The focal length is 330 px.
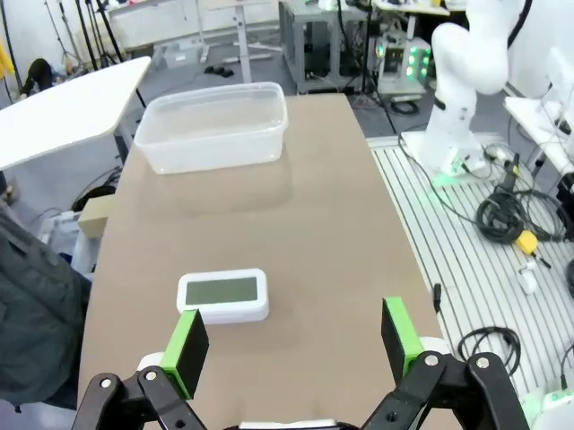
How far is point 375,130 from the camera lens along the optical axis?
2.190m

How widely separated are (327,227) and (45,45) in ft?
15.182

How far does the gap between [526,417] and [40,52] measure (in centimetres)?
525.0

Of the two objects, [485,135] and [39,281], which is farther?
[485,135]

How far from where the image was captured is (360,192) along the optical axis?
65.0 cm

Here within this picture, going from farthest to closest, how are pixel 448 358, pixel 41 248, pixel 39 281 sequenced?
pixel 41 248
pixel 39 281
pixel 448 358

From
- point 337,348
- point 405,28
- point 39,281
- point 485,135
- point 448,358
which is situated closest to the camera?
point 448,358

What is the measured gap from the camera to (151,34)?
344.3cm

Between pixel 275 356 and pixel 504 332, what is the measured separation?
48.9 centimetres

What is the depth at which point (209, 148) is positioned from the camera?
2.108 feet

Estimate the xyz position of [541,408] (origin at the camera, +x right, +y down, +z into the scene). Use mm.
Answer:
(507, 381, 431)

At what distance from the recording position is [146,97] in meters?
2.903

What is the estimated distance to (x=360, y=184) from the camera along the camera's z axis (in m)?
0.664

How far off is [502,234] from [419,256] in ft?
0.787

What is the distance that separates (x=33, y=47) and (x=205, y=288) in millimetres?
4702

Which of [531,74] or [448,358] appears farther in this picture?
[531,74]

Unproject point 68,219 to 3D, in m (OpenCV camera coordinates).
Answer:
(-1.350, -0.003, 1.670)

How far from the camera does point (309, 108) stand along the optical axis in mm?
844

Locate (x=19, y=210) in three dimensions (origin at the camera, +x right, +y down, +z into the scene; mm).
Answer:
(-2207, -78, 1999)

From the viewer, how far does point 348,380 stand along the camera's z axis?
42.5 centimetres

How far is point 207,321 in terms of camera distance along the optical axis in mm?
474

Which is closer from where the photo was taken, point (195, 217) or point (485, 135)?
point (195, 217)

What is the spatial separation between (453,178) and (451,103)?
0.230 m
